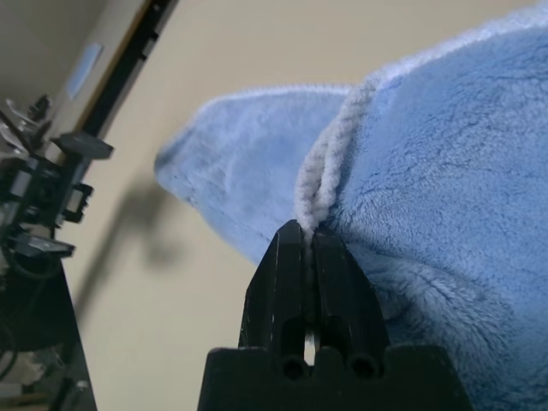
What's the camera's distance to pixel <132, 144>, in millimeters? 477 millimeters
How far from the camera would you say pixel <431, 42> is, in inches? 7.0 inches
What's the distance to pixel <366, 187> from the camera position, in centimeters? 12.8 centimeters
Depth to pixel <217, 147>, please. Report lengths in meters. 0.241 meters
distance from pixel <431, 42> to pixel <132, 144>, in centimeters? 41.1 centimeters
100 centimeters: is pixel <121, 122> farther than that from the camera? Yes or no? no
